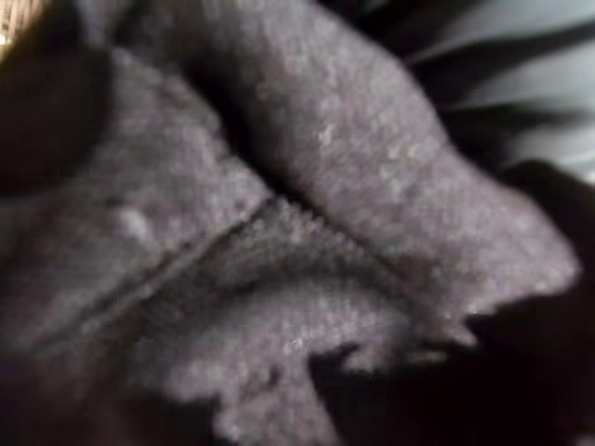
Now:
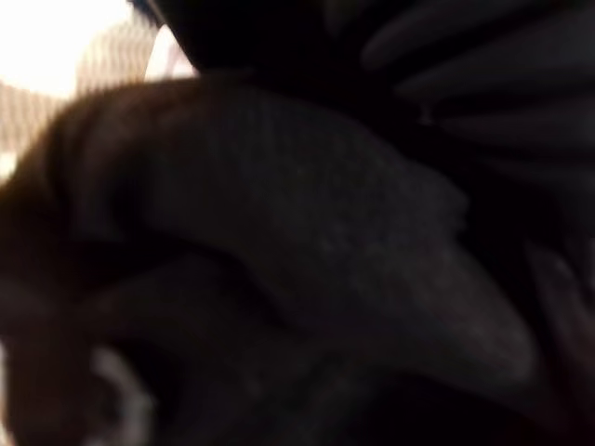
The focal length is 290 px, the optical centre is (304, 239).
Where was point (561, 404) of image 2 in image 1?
out of view
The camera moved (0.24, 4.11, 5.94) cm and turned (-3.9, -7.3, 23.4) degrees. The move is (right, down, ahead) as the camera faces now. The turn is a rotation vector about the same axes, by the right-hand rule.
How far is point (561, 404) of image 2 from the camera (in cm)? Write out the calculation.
Match in image 1: out of view, so can't triangulate
Depth ≈ 6.0 cm
